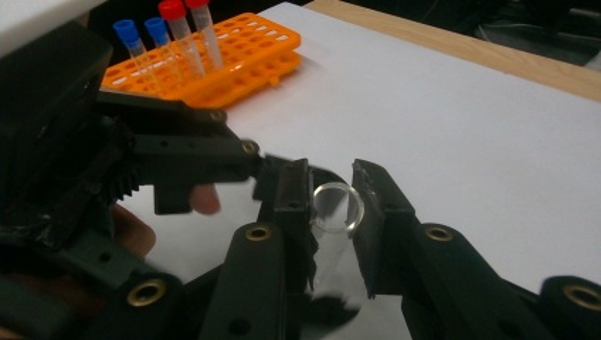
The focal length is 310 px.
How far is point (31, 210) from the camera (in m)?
0.10
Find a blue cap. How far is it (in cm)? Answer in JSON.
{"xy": [155, 24], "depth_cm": 26.8}
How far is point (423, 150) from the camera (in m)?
0.28
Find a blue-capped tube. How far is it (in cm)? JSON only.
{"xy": [167, 72], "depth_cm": 34.0}
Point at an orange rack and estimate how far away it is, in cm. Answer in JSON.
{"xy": [257, 43], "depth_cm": 36.6}
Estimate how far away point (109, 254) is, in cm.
8.8
